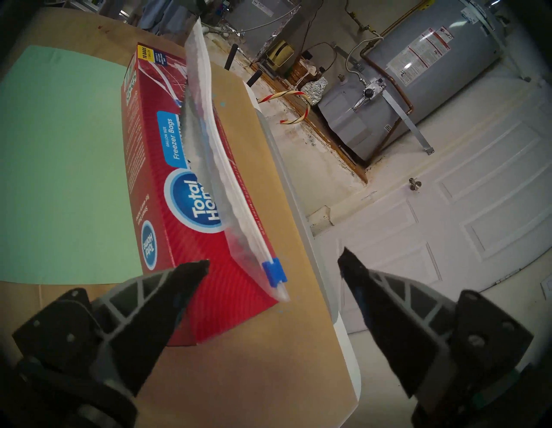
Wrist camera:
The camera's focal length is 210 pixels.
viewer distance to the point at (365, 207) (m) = 1.44
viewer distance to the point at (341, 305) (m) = 1.08
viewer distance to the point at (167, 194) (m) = 0.14
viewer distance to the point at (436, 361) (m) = 0.05
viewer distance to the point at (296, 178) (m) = 1.59
